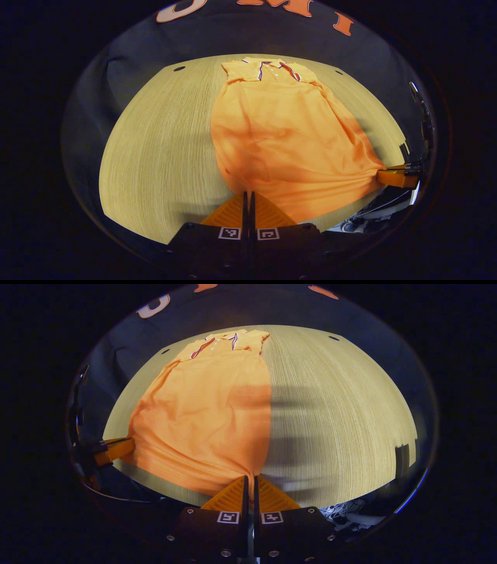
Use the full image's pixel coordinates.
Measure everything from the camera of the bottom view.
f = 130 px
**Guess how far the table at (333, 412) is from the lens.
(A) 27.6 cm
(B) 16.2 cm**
B

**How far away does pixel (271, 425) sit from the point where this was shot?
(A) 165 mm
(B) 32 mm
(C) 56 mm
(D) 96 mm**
A

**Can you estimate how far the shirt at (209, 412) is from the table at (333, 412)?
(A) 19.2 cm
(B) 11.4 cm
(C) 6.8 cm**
A

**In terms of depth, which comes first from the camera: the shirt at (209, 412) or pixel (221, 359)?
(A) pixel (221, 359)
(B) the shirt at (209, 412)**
B

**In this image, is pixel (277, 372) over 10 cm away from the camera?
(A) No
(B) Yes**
B

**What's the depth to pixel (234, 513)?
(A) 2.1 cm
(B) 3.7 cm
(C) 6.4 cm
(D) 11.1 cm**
C

